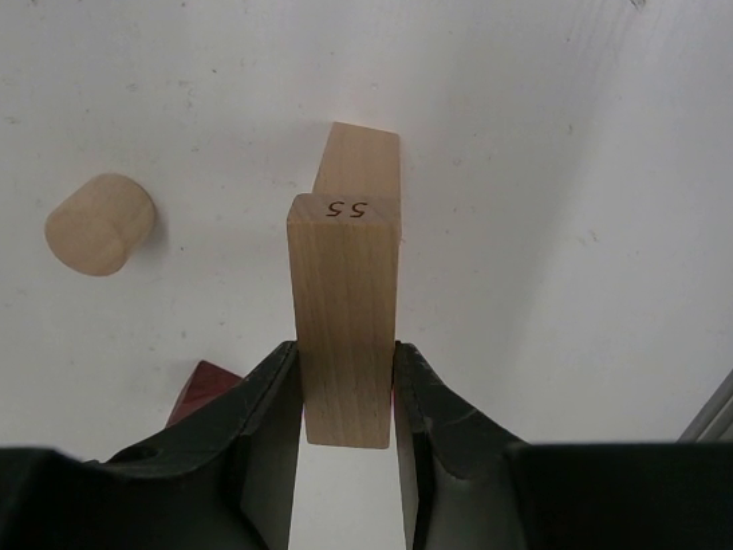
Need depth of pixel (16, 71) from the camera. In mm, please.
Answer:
around 184 mm
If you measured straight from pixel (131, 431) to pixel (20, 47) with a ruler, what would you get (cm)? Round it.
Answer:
around 20 cm
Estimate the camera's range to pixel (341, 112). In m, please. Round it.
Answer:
around 0.19 m
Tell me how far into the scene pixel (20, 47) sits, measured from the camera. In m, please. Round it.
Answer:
around 0.18 m
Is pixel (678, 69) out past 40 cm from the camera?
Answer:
nope
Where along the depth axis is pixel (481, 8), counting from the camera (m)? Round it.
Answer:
around 0.17 m
